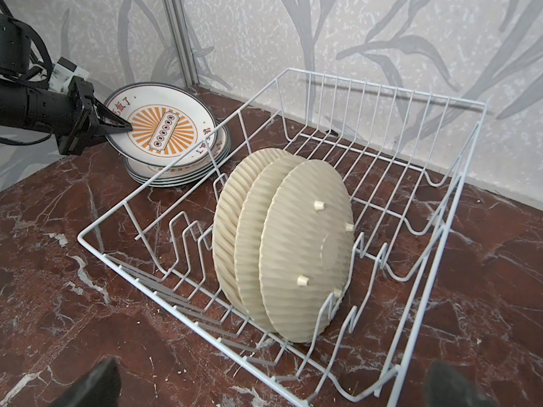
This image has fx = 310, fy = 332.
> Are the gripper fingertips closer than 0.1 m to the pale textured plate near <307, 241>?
no
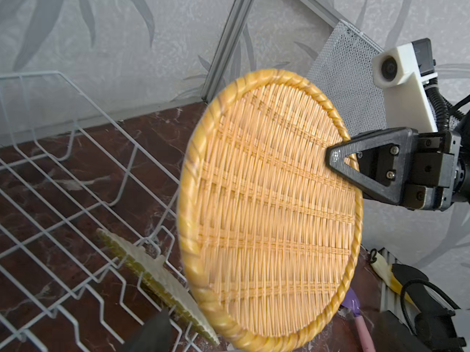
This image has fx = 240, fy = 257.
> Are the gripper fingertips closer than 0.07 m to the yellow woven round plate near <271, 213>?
no
